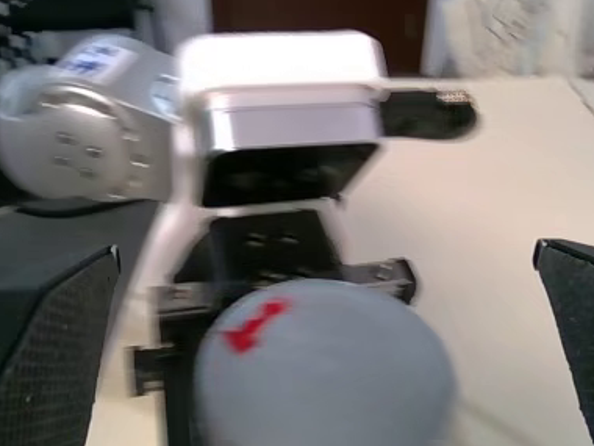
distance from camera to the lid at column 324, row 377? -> The lid at column 324, row 377 sits about 3.8 inches away.
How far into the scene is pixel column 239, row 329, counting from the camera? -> Depth: 4.1 inches.
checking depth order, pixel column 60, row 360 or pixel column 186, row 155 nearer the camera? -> Should be pixel column 60, row 360.
